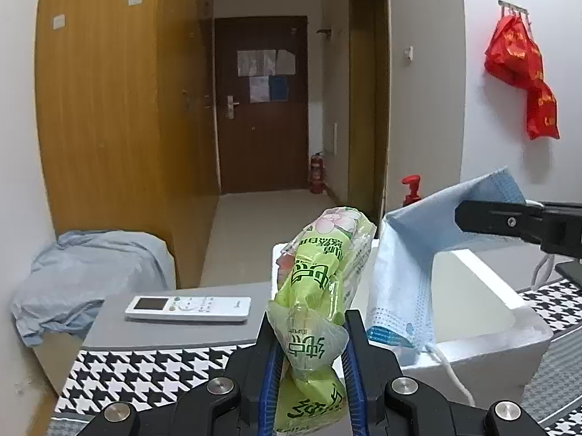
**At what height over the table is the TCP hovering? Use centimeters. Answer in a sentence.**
The fingertips are 21 centimetres off the table.

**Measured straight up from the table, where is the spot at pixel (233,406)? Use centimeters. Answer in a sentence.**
Measured up from the table, the spot at pixel (233,406) is at 22 centimetres.

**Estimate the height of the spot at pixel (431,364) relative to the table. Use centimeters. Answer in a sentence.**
The spot at pixel (431,364) is 16 centimetres above the table.

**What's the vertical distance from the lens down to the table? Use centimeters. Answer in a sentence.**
The lens's height over the table is 29 centimetres.

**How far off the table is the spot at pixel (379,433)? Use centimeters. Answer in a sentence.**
Measured up from the table, the spot at pixel (379,433) is at 22 centimetres.

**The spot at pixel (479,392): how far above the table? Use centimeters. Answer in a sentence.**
The spot at pixel (479,392) is 13 centimetres above the table.

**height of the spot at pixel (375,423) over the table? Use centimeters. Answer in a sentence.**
Measured up from the table, the spot at pixel (375,423) is at 22 centimetres.

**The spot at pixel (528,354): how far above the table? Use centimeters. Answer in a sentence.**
The spot at pixel (528,354) is 15 centimetres above the table.

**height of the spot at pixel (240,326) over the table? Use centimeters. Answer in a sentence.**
The spot at pixel (240,326) is 0 centimetres above the table.

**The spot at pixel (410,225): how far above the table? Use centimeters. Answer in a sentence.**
Measured up from the table, the spot at pixel (410,225) is at 21 centimetres.

